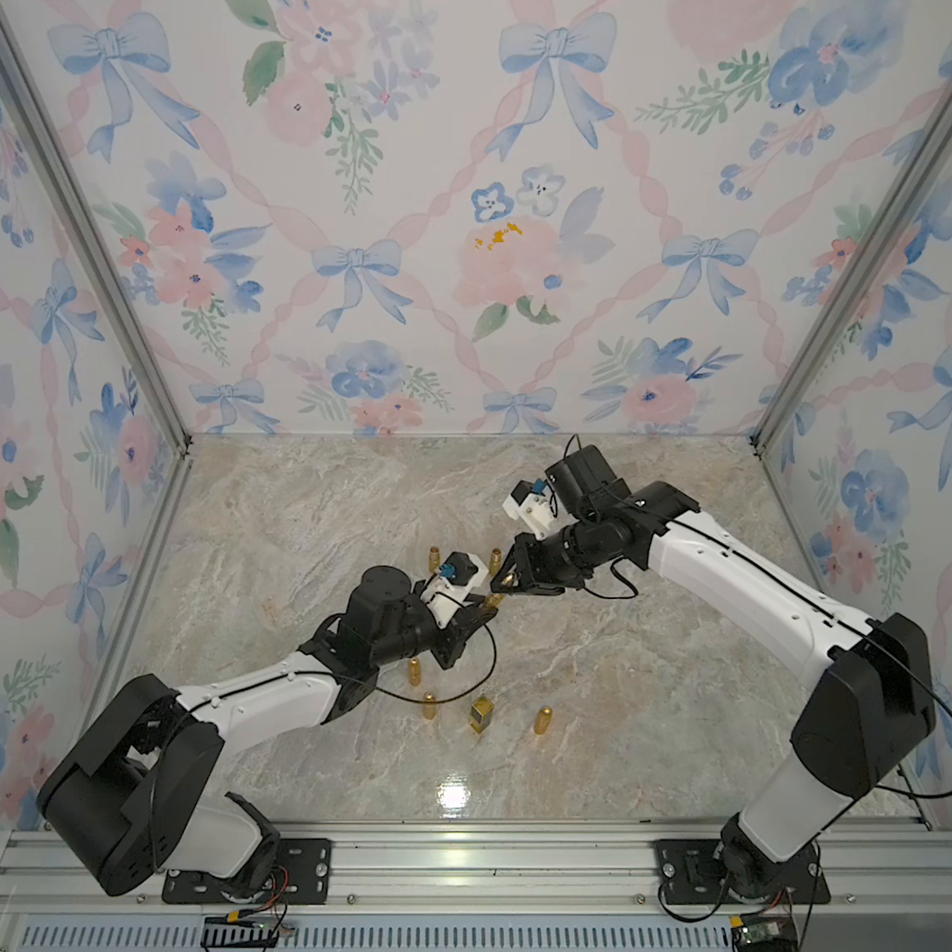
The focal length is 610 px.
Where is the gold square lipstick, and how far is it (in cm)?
(481, 711), 82.5 cm
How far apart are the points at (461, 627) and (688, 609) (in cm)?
45.9
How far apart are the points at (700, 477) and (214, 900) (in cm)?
103.3
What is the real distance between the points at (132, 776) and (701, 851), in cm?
68.0
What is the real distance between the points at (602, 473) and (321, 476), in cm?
64.2
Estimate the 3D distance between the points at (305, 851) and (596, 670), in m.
0.476
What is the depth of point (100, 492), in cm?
100.3
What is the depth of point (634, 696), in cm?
90.6
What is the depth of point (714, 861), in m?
0.759
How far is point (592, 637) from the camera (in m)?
0.965
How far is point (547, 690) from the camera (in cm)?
90.8
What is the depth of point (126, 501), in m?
1.092
